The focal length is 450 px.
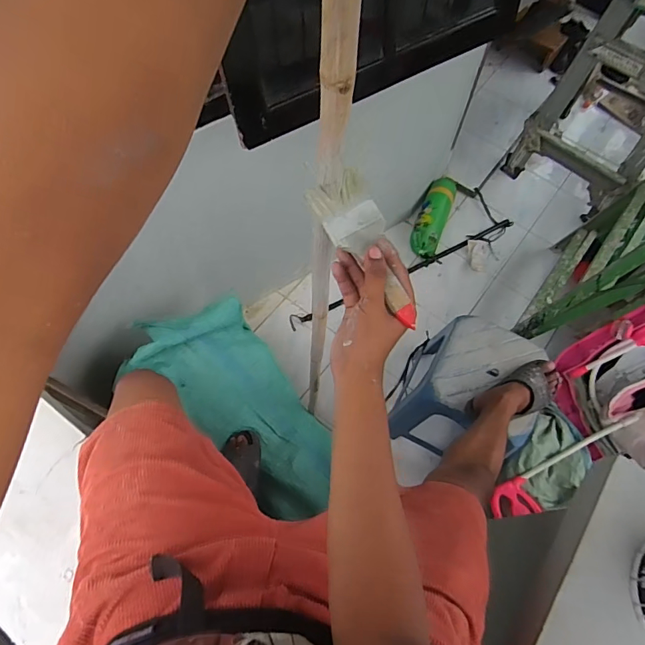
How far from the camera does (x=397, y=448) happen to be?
150.3cm

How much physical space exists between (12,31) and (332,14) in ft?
0.75

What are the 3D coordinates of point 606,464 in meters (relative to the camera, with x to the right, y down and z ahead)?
(0.430, 0.215, 0.687)

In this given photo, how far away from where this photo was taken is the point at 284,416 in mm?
1218

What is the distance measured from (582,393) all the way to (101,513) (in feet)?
4.41

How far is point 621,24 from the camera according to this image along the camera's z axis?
4.810 ft

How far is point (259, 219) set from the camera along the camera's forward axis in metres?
1.55

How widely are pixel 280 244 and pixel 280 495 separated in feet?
2.91

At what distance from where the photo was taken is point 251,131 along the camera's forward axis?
87.2cm

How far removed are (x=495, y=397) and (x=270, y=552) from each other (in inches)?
29.80

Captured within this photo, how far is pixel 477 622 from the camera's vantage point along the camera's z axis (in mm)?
547

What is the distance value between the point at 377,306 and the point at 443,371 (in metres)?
0.82

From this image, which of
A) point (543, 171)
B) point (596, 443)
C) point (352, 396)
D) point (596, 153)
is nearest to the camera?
point (352, 396)

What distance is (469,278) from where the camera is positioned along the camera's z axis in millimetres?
1830

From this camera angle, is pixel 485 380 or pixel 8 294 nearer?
pixel 8 294

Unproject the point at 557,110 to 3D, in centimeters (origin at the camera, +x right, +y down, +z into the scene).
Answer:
(91.6, -82.5, 177.2)

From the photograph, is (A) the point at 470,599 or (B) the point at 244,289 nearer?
(A) the point at 470,599

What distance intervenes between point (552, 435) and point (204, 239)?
118.9cm

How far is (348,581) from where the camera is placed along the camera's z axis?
1.282 ft

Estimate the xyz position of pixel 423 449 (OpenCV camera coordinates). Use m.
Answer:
(0.323, 0.406, 1.457)

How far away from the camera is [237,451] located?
3.655 feet

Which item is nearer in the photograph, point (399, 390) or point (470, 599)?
point (470, 599)

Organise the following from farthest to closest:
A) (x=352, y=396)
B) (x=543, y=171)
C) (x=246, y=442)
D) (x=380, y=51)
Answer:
(x=543, y=171), (x=246, y=442), (x=380, y=51), (x=352, y=396)
